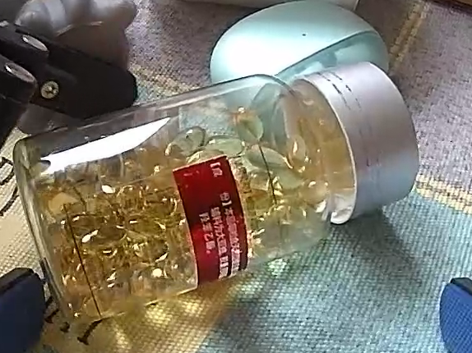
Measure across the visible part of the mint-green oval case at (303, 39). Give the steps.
Physical size ≈ 5.4 cm
Opposite edges: (213, 48), (377, 33)
Apparent size = √((377 - 213)² + (48 - 33)²) = 165 px
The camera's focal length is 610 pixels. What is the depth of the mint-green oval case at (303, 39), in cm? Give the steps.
Distance = focal length · physical size / apparent size = 610 · 5.4 / 165 = 20.0 cm
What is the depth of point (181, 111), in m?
0.14
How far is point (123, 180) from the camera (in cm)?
13.0
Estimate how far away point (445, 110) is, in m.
0.20
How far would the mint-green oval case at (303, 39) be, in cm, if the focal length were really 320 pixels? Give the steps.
Distance = focal length · physical size / apparent size = 320 · 5.4 / 165 = 10.5 cm
